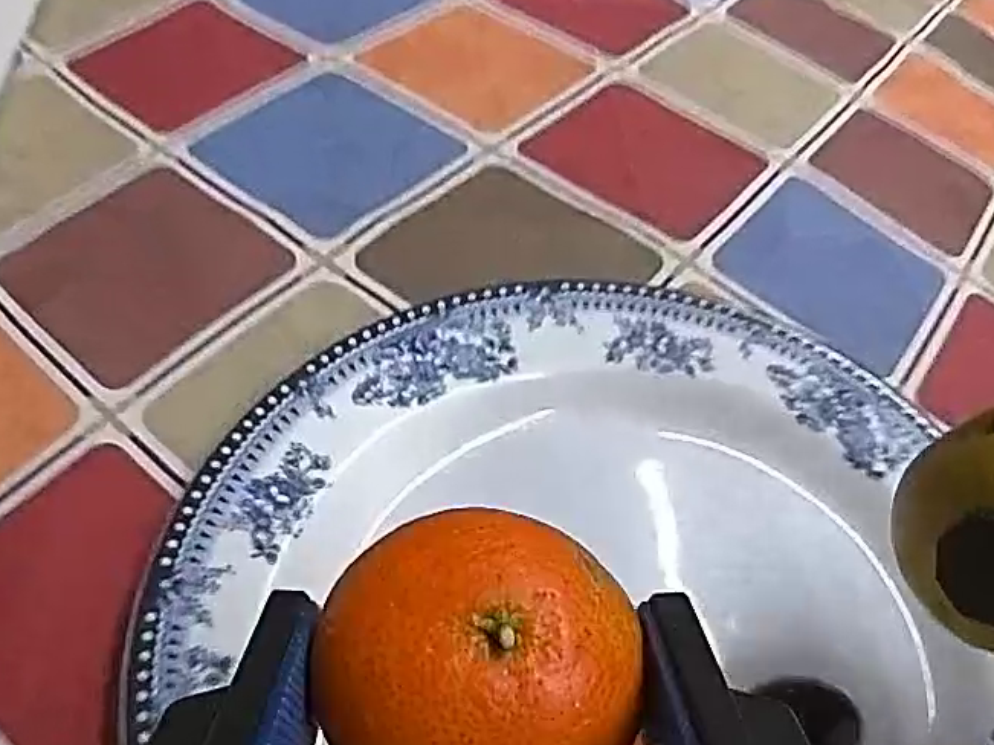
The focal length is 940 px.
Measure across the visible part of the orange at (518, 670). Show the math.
True size ~ 3.7 cm
Edge pixels: (312, 670), (640, 670)
Size in the image = 640 - 312 = 328 px
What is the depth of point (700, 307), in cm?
25.4
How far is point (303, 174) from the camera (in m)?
0.29
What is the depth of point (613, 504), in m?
0.22
